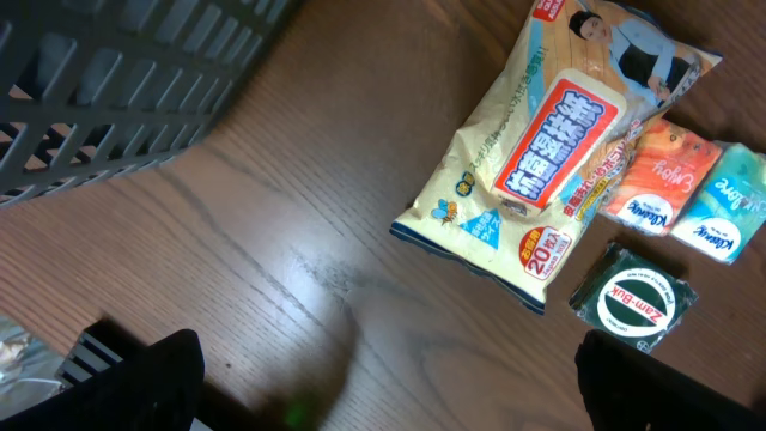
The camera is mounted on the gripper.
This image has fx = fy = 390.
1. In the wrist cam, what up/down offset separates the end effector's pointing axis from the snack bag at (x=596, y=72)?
4.7 cm up
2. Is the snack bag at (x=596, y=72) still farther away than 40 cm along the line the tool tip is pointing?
no
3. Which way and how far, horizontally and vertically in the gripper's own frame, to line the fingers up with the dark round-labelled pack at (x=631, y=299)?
18.4 cm right; 11.0 cm down
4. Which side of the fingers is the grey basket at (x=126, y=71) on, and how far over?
11.3 cm left
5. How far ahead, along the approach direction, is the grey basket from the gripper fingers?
10.8 cm
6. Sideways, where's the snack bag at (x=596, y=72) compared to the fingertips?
13.1 cm right
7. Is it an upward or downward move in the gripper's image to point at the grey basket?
up
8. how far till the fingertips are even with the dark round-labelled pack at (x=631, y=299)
16.1 cm
